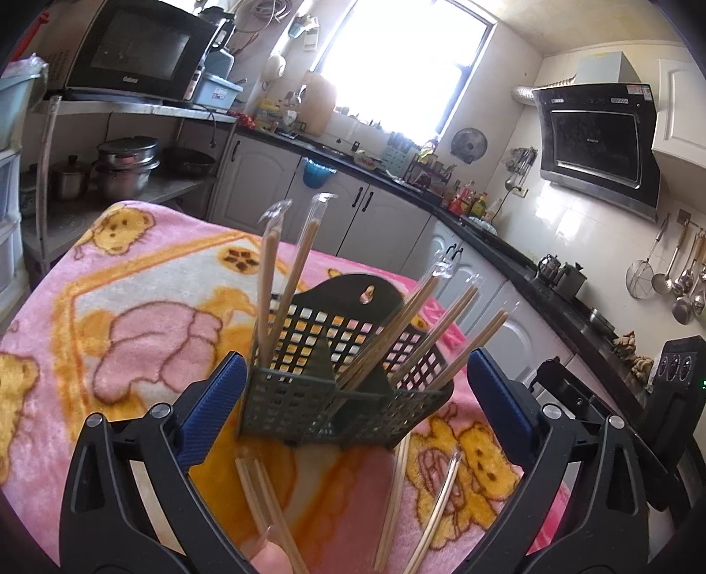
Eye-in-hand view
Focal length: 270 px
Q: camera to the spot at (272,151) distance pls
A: About 133 centimetres.
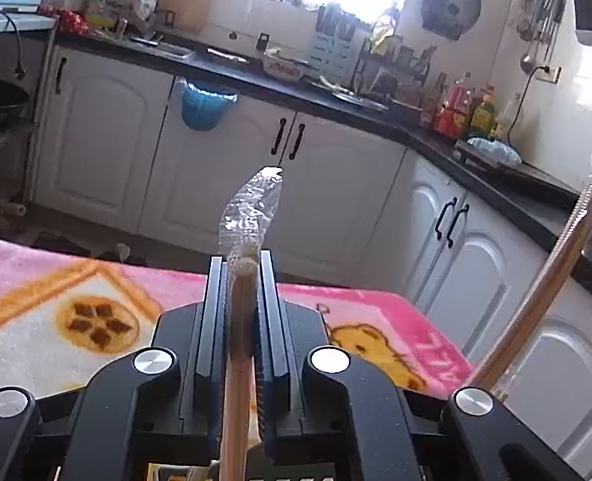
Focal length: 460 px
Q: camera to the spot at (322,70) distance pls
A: About 191 centimetres.
